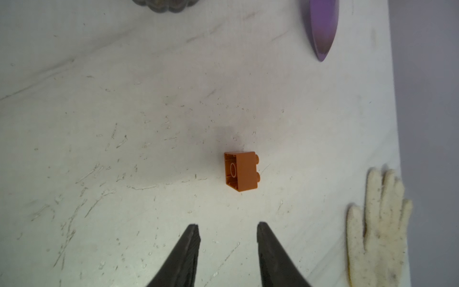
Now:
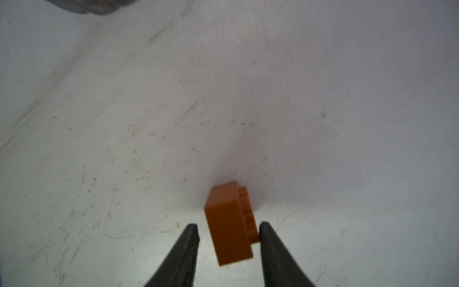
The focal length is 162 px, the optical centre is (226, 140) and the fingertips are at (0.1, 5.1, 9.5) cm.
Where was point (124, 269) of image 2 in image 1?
[145, 217]
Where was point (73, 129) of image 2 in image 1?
[109, 90]
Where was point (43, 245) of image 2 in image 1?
[51, 201]
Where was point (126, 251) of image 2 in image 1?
[149, 200]
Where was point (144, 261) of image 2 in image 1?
[164, 208]
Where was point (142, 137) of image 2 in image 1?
[173, 107]
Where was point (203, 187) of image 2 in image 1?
[215, 148]
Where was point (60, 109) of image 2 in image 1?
[98, 71]
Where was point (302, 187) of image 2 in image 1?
[272, 151]
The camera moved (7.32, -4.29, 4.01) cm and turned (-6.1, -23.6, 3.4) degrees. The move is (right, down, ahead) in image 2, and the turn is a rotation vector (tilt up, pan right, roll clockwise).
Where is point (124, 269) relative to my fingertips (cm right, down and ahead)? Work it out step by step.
In image 1: (145, 217)
Lens distortion: small
Corrected for the turn = (145, 217) rotated by (6.1, 23.6, -3.4) degrees = (223, 193)
Shift in x = 223 - 124 = 99 px
Pixels from centre = 223 - 226 = -3 px
Depth = (focal length * move right - pixels from centre * move ahead) / shift = (162 * 7.32 - (-3) * 4.01) / 99 = (1185.84 - (-12.03)) / 99 = 1197.87 / 99 = 12.1 cm
Right of the camera ≈ -7.6 cm
Down from the camera ≈ 9.1 cm
Offset = (right, down, depth) - fingertips = (-7.6, 9.1, 12.1) - (0.1, 5.1, 9.5) = (-7.7, 4.0, 2.6) cm
Is that point where the fingertips would close? no
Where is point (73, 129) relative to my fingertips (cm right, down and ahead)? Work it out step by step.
In image 1: (109, 90)
Lens distortion: small
Corrected for the turn = (109, 90) rotated by (6.1, 23.6, -3.4) degrees = (186, 85)
Shift in x = 186 - 73 = 113 px
Pixels from centre = 186 - 226 = -40 px
Depth = (focal length * move right - pixels from centre * move ahead) / shift = (162 * 7.32 - (-40) * 4.01) / 113 = (1185.84 - (-160.4)) / 113 = 1346.24 / 113 = 11.9 cm
Right of the camera = (x - centre x) * depth / focal length = (73 - 226) * 11.9 / 162 = -11.2 cm
Down from the camera = (y - centre y) * depth / focal length = (129 - 140) * 11.9 / 162 = -0.8 cm
Offset = (right, down, depth) - fingertips = (-11.2, -0.8, 11.9) - (0.1, 5.1, 9.5) = (-11.3, -5.9, 2.4) cm
Is that point where the fingertips would close? no
